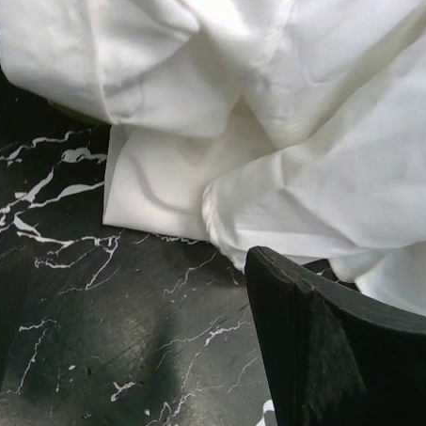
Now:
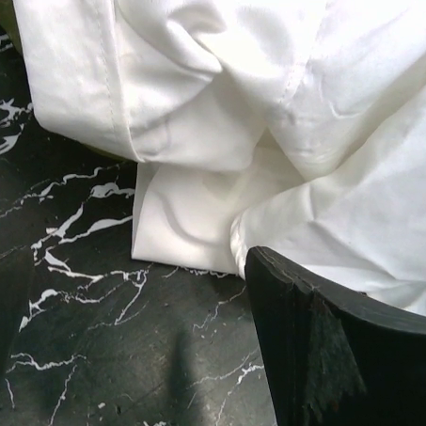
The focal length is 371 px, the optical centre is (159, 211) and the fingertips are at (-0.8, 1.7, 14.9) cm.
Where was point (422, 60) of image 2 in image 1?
[396, 30]
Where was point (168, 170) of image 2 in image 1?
[142, 134]
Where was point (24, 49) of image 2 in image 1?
out of view
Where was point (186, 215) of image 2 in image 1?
[158, 181]
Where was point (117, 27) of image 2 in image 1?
out of view
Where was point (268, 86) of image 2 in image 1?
[245, 49]
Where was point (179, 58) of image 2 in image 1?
[156, 14]
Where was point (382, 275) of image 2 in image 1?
[345, 242]
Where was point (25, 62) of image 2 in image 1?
out of view
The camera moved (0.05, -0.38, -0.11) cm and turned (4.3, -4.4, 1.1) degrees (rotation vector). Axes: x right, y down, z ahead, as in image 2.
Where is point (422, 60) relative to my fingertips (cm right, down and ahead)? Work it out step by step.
Match in image 1: (396, 30)
Lens distortion: small
With the camera's turn undone = (396, 30) rotated by (-4.3, 4.4, -1.1) degrees = (426, 50)
Parallax in y = 50 - 60 = -10 px
Pixels from centre = 50 - 211 = -161 px
Depth = (focal length × move down - pixels from centre × move ahead) / parallax = (371 × (-0.38) - (-161) × (-0.11)) / (-10) = (-140.98 - 17.71) / (-10) = -158.69 / (-10) = 15.9 cm
Right of the camera = (x - centre x) × depth / focal length = (422 - 159) × 15.9 / 371 = 11.3 cm
Down from the camera = (y - centre y) × depth / focal length = (60 - 211) × 15.9 / 371 = -6.5 cm
Offset = (right, down, depth) - fingertips = (11.3, -6.5, 15.9) - (-0.8, 1.7, 14.9) = (12.1, -8.2, 1.0) cm
Would the fingertips close on that exact spot? no
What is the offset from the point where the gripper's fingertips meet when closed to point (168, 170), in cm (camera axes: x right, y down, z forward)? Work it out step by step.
Match in image 1: (142, 134)
Lens distortion: small
With the camera's turn undone = (142, 134) rotated by (-4.3, 4.4, -1.1) degrees = (169, 163)
Parallax in y = 163 - 170 = -7 px, too small to triangulate
Estimated depth ≈ 23.7 cm
Right of the camera = (x - centre x) × depth / focal length = (168 - 159) × 23.7 / 371 = 0.6 cm
Down from the camera = (y - centre y) × depth / focal length = (170 - 211) × 23.7 / 371 = -2.6 cm
Offset = (right, down, depth) - fingertips = (0.6, -2.6, 23.7) - (-0.8, 1.7, 14.9) = (1.4, -4.3, 8.8) cm
Would the fingertips close on that exact spot? no
